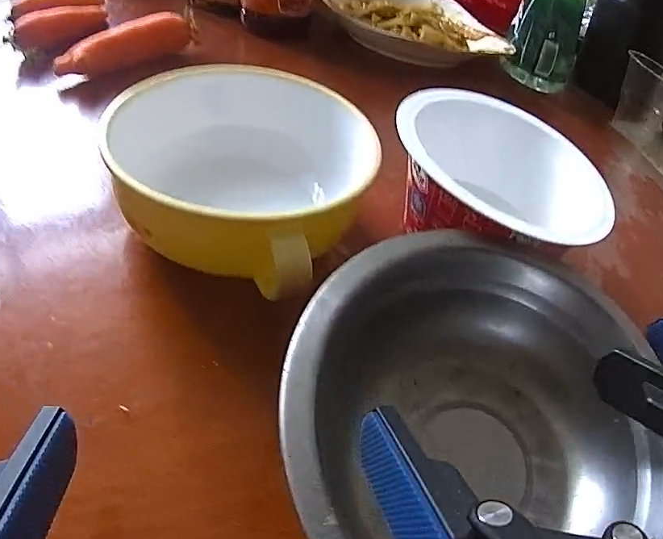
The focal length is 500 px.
depth from camera for the handle located at (285, 266)
Answer:
It's 6 in away.
Is the surface at (384, 215) farther from the camera than the surface at (430, 238), or is it the other way around?
Answer:
Farther: the surface at (384, 215)
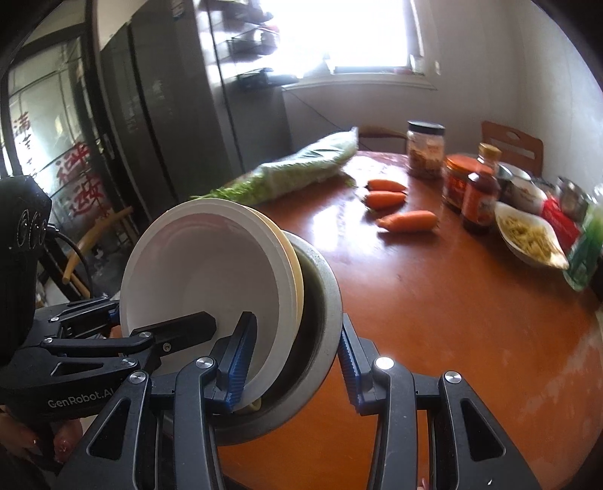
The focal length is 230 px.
depth from camera for the surface at (274, 153)
Answer:
It's 48 in away.
Is the surface at (397, 288) farther from the camera than the surface at (125, 166), or is it the other way around?
Answer:
Farther: the surface at (125, 166)
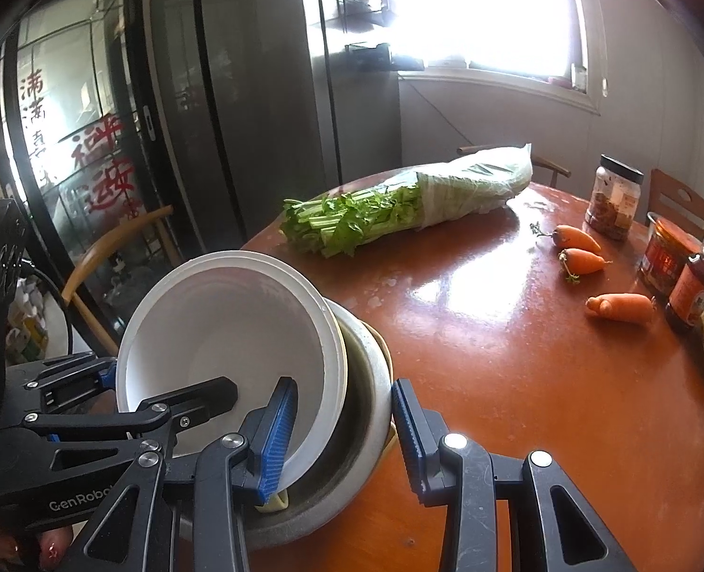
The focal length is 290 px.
depth from camera for the dark fridge located at (258, 105)
Answer:
It's 31 in away.
Is the round brown table located at (518, 364) farther from the camera than the white bowl located at (230, 327), or is it the other way around?
Answer:
Farther: the round brown table
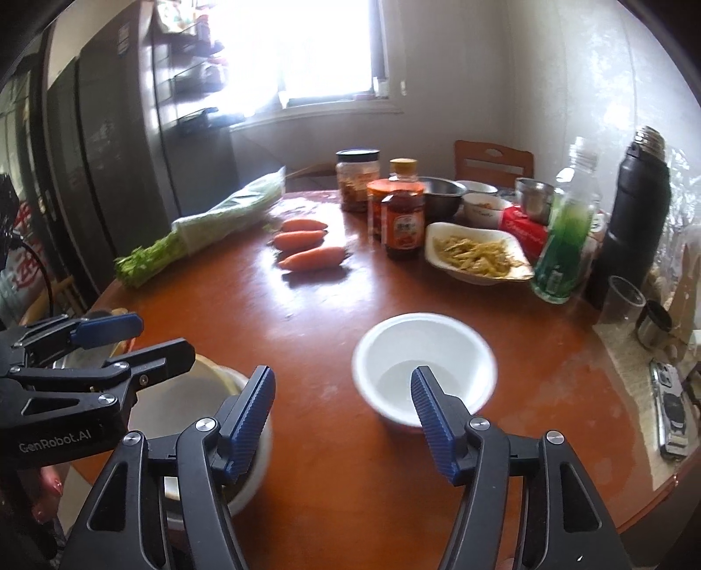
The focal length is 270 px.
depth from camera for the surface at (449, 159)
Answer:
It's 48 in away.
Is the white bowl located at (394, 365) farther from the camera than the surface at (290, 508), or is it the other way around?
Answer:
Farther: the white bowl located at (394, 365)
